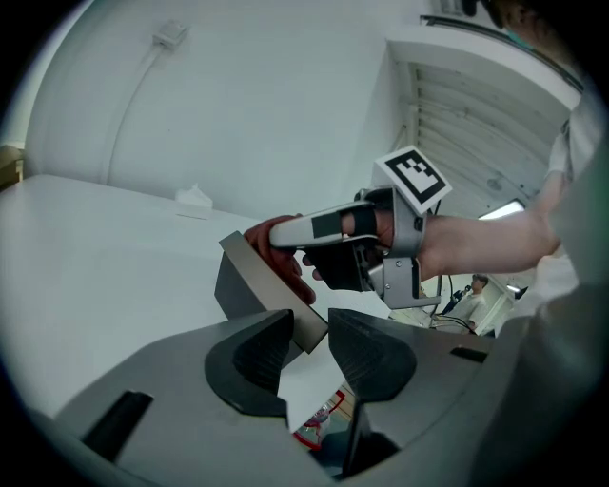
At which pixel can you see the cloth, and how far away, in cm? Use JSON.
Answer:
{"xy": [278, 260], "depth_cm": 14.8}

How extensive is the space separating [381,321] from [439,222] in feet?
0.404

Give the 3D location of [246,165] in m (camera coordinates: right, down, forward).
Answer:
(-0.249, -0.320, 0.542)

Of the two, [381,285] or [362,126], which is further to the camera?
[362,126]

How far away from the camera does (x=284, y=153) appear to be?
624 millimetres

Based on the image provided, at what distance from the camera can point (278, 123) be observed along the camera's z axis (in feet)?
1.680

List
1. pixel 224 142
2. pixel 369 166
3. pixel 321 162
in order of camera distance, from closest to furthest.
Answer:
pixel 224 142
pixel 321 162
pixel 369 166

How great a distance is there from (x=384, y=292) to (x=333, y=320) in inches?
2.38

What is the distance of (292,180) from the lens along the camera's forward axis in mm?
759

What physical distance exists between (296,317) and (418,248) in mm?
121

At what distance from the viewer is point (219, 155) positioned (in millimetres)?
442

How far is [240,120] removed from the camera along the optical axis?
412 mm

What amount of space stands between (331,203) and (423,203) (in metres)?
1.122

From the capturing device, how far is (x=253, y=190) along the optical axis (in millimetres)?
633

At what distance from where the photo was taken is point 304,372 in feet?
0.531

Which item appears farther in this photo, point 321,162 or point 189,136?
point 321,162

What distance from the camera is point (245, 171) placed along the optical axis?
554 millimetres

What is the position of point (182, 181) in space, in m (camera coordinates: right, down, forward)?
(-0.440, -0.214, 0.395)
